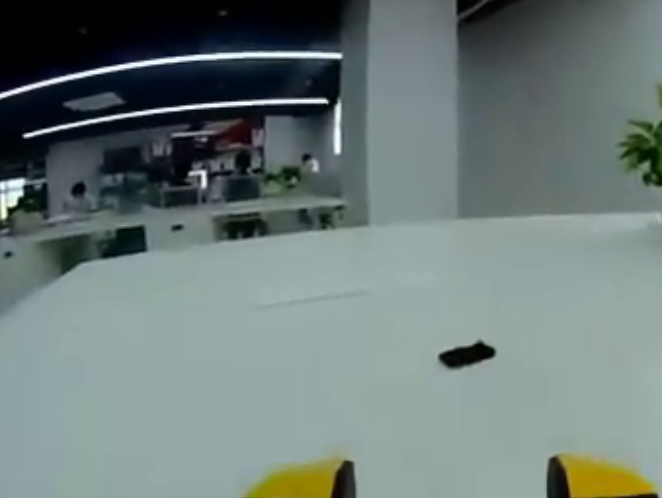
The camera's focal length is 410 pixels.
I need the actual distance from the broad white table at (186, 366) to the black plastic buckle at (467, 354), not the on-screen one. Use mm. Digits only. Answer: 234
The black plastic buckle at (467, 354) — depth (mm)? Digits only. Answer: 302
Determine the distance from the spot at (272, 163) to the spot at (379, 495). Use mm. Digits only. Answer: 5705
Pick the farther one: the spot at (272, 338) or the broad white table at (186, 366). Answer: spot at (272, 338)
Where along the depth axis is the spot at (272, 163), counting from the camera (mm)? Digits only. Answer: 5658
In the actual world, the spot at (606, 188) is how far from the spot at (247, 258) (mm)? Digits only. Answer: 2370
